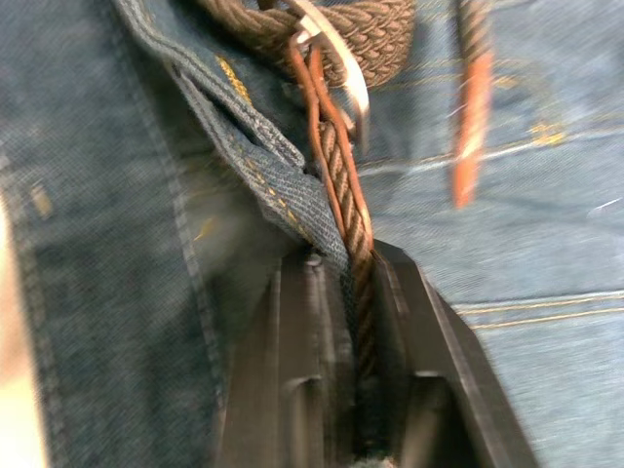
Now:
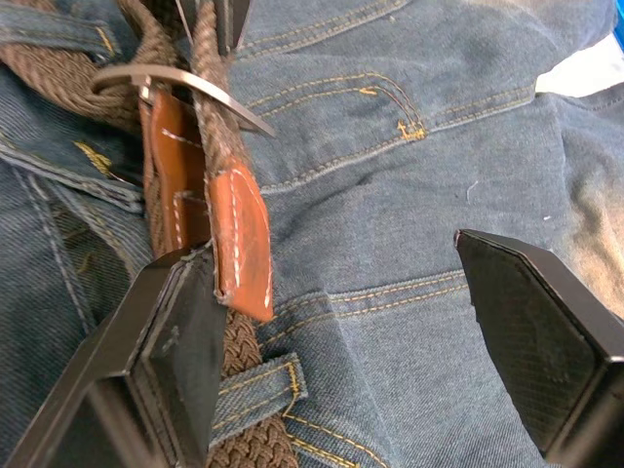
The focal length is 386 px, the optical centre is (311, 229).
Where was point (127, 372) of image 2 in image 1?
on the gripper
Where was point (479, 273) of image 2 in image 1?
on the gripper
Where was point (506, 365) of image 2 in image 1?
on the gripper
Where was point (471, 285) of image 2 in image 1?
on the gripper
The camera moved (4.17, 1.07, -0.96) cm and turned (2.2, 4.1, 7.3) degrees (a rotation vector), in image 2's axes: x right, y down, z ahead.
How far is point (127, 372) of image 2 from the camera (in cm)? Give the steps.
Match in image 1: it moves with the camera, so can't triangulate
Depth ≈ 5.5 cm
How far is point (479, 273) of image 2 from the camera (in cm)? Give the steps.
Match in image 1: it moves with the camera, so can't triangulate
Depth ≈ 9.4 cm
